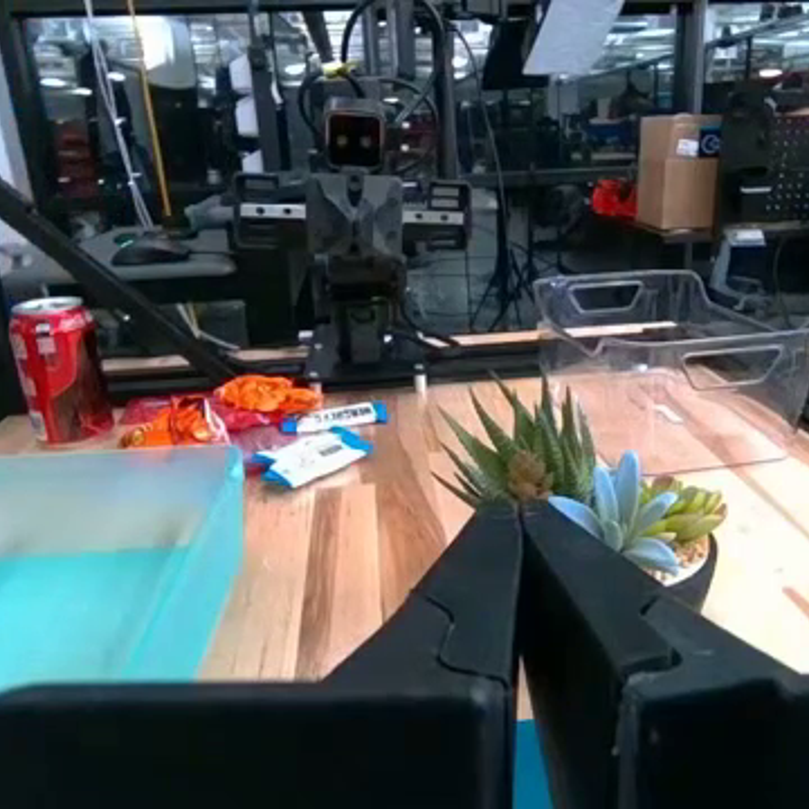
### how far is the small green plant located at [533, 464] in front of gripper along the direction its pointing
21.0 centimeters

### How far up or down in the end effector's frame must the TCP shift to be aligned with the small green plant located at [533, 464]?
8.8 centimeters down

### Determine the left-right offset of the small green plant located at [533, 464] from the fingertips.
2.5 centimeters right

